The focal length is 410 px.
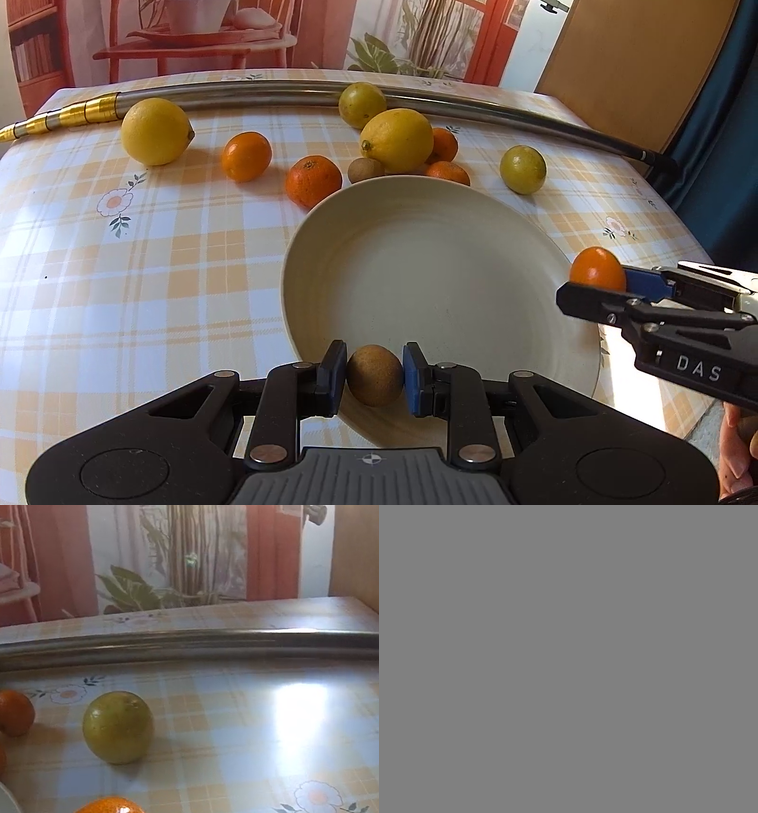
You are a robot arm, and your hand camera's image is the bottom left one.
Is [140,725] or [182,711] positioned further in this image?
[182,711]

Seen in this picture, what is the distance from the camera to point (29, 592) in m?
0.773

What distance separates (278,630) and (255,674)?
5.4 centimetres

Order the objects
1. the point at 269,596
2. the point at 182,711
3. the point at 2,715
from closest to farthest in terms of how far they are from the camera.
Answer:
1. the point at 2,715
2. the point at 182,711
3. the point at 269,596

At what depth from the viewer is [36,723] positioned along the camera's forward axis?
310mm

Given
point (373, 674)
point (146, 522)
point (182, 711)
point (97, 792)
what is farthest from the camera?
point (146, 522)

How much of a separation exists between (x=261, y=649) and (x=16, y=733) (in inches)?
9.12

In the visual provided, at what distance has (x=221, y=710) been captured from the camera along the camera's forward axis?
0.325 meters

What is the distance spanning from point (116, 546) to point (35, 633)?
332 millimetres

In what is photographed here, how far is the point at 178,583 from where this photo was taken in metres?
0.781

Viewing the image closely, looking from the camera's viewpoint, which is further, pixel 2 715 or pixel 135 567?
pixel 135 567

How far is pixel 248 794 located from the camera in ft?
0.806

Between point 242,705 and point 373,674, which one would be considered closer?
point 242,705

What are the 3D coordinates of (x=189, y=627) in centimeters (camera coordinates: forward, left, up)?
(47.2, -0.1, 3.6)

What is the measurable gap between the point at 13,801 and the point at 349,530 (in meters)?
0.583

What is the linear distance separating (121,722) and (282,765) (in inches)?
4.39

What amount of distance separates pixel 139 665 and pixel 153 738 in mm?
108

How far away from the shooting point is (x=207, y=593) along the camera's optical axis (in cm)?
78.9

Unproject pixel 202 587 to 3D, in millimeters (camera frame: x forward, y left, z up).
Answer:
(784, -27, 136)

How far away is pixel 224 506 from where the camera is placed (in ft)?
2.353

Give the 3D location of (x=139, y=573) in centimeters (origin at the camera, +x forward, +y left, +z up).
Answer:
(77.2, 8.8, 16.2)

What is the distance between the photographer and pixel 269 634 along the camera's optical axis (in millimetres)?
394

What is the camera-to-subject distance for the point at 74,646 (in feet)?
1.228
